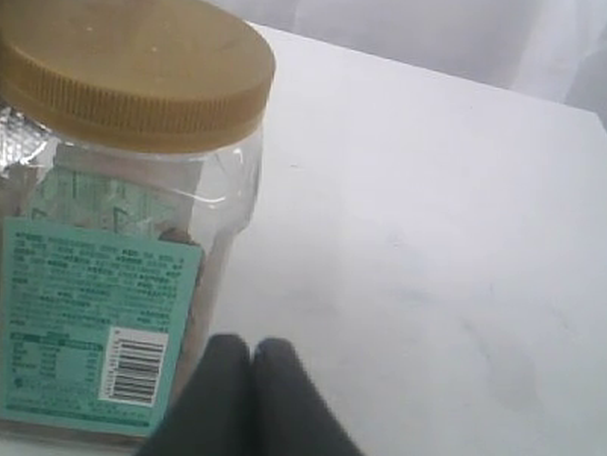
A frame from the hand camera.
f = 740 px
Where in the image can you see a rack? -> Not in the image.
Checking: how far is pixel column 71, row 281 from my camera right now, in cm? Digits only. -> 24.6
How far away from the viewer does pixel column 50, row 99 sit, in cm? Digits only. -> 21.3
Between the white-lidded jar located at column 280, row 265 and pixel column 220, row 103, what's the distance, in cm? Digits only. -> No white-lidded jar in this image.
